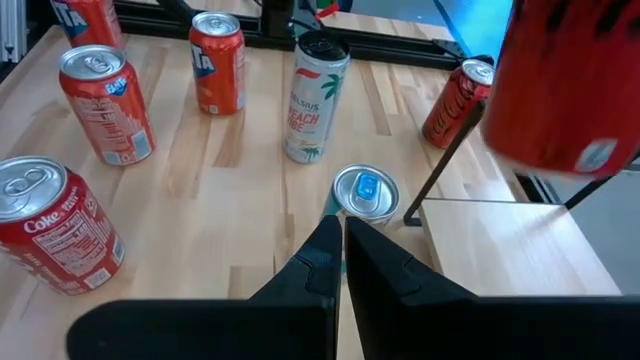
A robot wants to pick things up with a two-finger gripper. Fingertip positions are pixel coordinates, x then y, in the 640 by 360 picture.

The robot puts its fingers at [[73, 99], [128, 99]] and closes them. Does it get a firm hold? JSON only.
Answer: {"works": false, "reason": "too_narrow"}

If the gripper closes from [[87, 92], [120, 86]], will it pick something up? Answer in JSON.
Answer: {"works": false, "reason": "too_narrow"}

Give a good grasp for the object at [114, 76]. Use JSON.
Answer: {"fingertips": [[53, 99], [149, 80]]}

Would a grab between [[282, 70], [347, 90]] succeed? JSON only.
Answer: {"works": true}

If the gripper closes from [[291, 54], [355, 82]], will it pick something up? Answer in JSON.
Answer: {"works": true}

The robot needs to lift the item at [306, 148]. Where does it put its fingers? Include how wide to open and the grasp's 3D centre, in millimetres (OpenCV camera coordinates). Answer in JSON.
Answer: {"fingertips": [[283, 63], [353, 78]], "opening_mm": 77, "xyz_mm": [1, -117, 350]}

